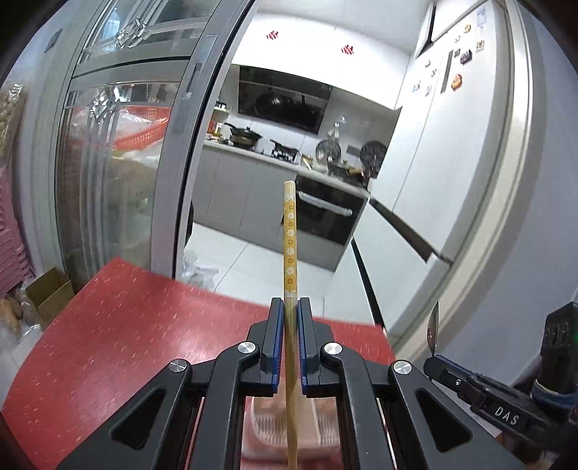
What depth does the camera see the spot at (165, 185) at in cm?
40.2 centimetres

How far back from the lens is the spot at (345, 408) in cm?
5.2 centimetres

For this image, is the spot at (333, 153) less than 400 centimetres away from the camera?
Yes

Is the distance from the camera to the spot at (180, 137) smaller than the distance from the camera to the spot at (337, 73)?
Yes

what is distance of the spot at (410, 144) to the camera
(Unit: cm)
83.9 centimetres

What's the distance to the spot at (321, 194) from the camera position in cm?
178.7 centimetres

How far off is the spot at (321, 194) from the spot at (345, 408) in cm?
181.6 centimetres

